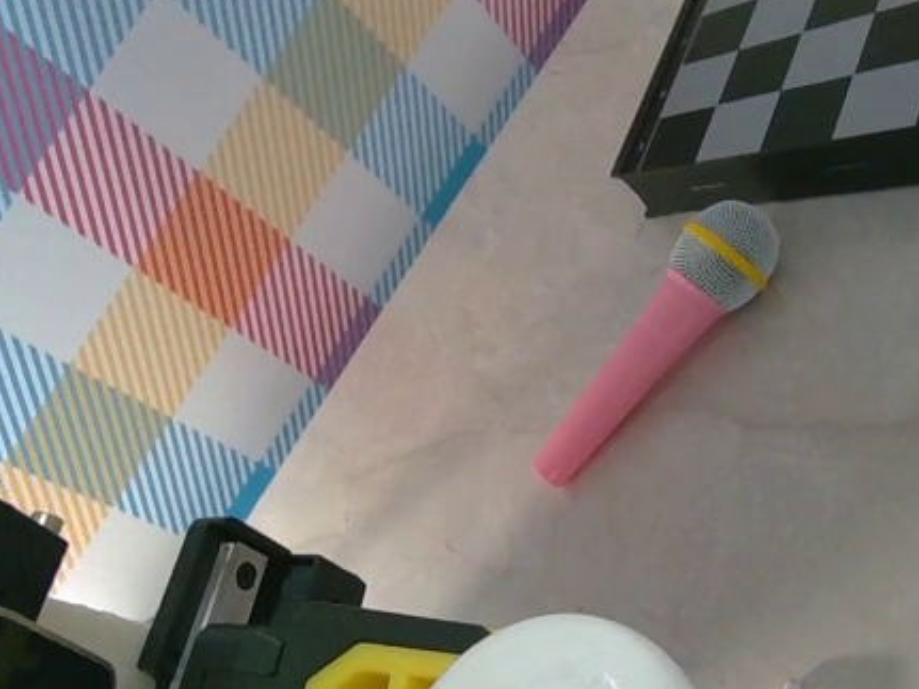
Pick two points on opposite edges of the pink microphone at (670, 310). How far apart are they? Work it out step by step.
Real size ~ 13.9 cm
Opposite edges: (572, 409), (765, 216)
Apparent size = sqrt((765 - 572)**2 + (409 - 216)**2) = 273 px
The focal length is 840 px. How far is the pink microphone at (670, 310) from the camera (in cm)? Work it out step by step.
Depth = focal length * real size / apparent size = 840 * 13.9 / 273 = 42.8 cm
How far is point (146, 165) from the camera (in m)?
0.61
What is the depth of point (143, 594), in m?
0.72
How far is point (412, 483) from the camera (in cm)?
56.4
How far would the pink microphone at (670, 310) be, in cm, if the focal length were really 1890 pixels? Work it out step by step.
Depth = focal length * real size / apparent size = 1890 * 13.9 / 273 = 96.2 cm
